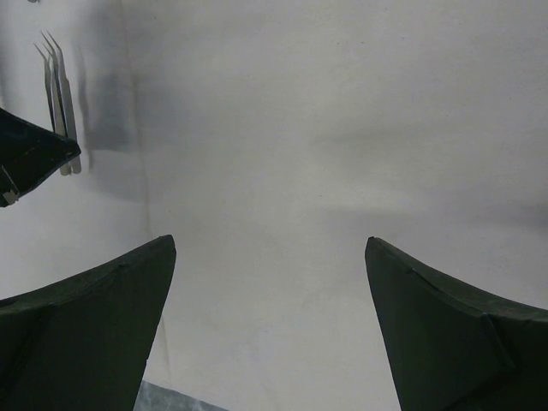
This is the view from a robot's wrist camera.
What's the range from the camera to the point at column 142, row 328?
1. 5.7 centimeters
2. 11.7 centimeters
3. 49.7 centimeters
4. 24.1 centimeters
2

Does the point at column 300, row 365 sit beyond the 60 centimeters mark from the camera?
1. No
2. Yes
1

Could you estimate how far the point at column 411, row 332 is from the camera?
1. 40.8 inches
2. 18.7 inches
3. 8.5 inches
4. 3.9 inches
4

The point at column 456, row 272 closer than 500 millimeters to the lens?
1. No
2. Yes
2

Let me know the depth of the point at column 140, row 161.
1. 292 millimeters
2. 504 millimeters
1

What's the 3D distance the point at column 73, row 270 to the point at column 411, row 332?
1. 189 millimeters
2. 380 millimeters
2

